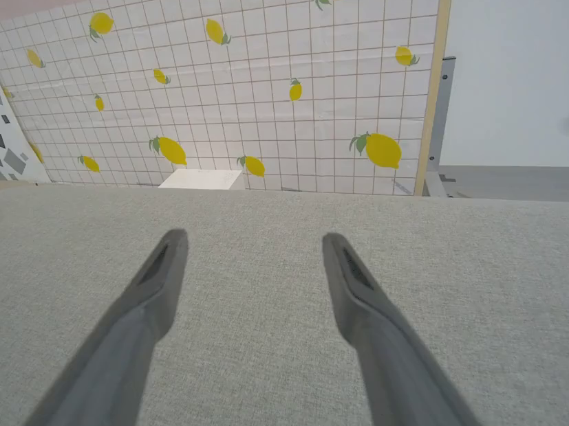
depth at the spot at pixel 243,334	0.225 m.
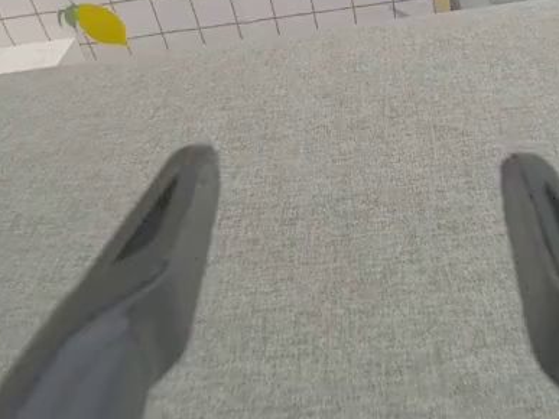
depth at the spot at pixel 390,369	0.176 m.
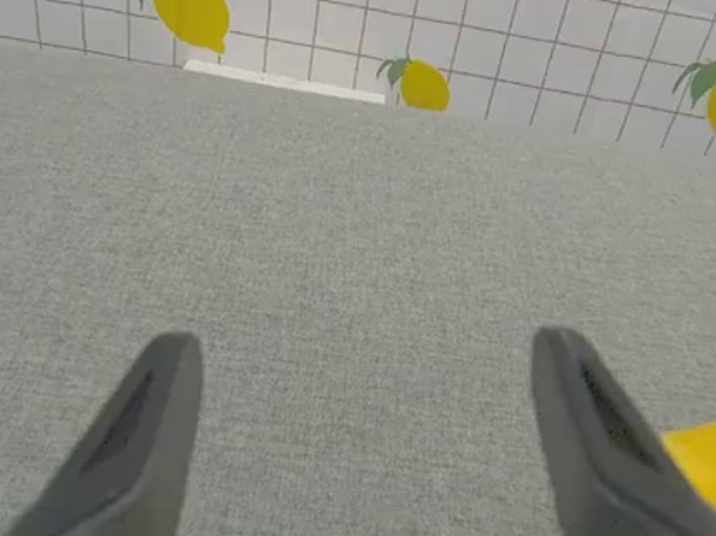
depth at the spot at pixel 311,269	0.284 m.
